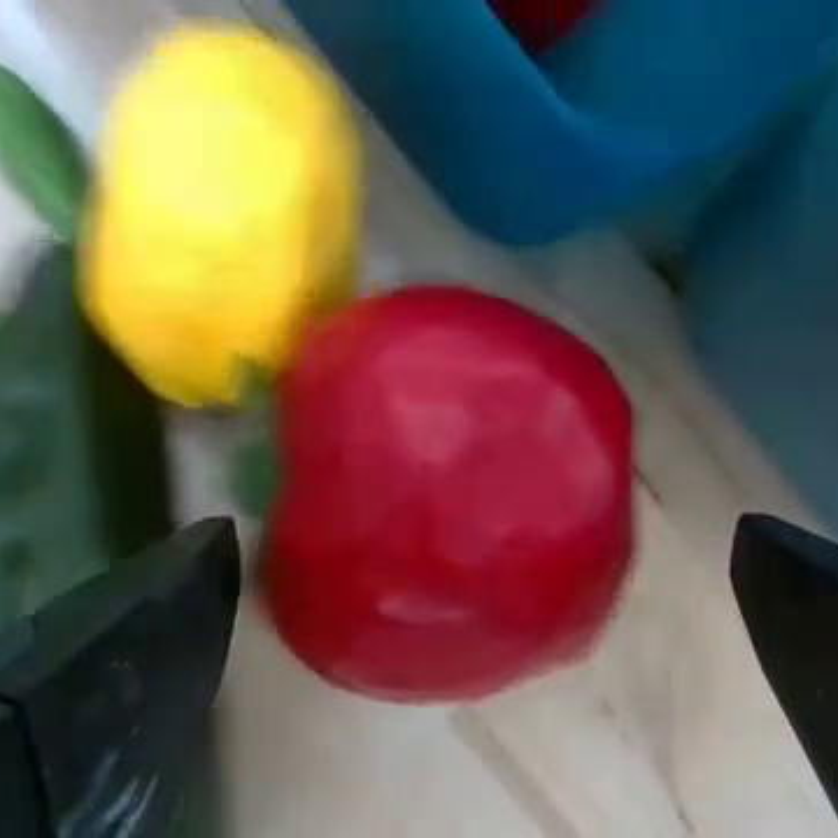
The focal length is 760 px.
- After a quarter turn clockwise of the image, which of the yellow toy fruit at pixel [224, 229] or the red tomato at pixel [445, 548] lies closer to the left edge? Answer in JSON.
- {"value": "the red tomato"}
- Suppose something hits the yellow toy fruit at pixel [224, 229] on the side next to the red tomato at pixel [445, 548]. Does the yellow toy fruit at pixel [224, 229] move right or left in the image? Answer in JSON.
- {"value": "left"}
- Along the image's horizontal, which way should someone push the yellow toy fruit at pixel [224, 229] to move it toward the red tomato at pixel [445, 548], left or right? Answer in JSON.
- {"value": "right"}
